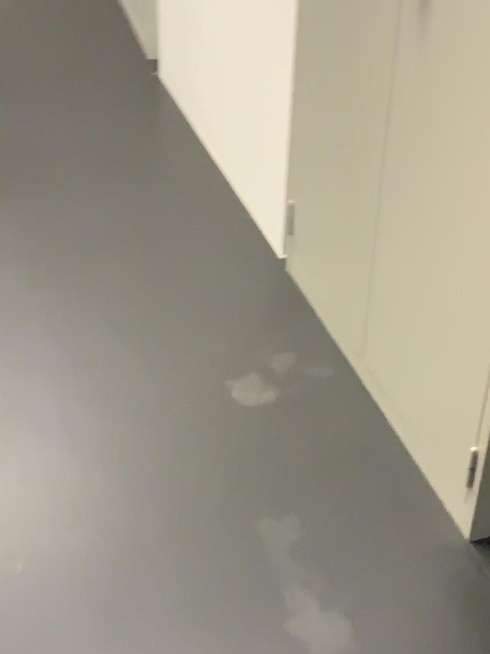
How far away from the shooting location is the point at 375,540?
190 cm

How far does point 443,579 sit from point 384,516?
17 cm

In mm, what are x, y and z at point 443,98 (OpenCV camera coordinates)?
(321, -369, 1692)

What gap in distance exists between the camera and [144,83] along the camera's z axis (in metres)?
3.66

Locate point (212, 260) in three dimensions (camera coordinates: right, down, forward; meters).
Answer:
(-0.08, -0.17, 2.71)

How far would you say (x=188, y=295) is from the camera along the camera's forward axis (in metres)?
2.58

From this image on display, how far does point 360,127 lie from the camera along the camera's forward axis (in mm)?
2008

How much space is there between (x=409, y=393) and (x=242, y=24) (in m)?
1.13

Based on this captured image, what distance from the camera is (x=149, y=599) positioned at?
70.4 inches

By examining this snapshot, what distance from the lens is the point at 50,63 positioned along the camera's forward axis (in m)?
3.80

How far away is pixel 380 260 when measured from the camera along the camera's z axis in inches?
79.1

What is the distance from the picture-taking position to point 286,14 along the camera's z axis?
2318 millimetres

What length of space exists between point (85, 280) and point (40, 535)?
869 millimetres

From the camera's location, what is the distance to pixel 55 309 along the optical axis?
2.51 m

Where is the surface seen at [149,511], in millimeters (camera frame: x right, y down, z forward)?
(-179, 344, 1964)
